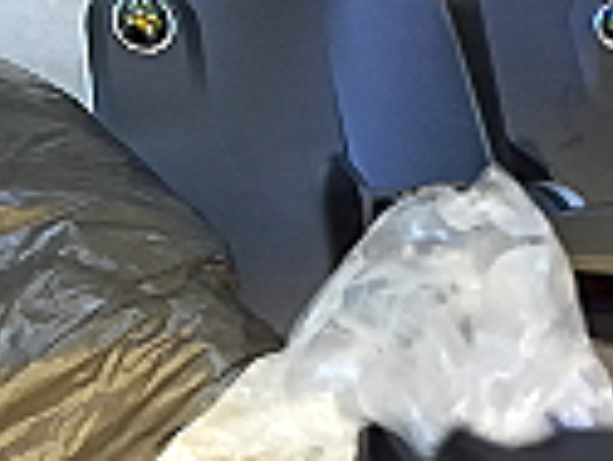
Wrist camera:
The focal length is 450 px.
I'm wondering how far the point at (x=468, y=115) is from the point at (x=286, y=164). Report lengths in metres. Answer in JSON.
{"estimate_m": 0.244}
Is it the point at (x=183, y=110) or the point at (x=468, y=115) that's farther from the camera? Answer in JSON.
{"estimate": "point at (x=468, y=115)"}
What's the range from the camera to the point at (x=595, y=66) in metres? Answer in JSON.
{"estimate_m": 0.542}
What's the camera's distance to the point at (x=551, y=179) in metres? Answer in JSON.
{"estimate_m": 0.498}
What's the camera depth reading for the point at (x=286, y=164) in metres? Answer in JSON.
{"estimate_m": 0.429}
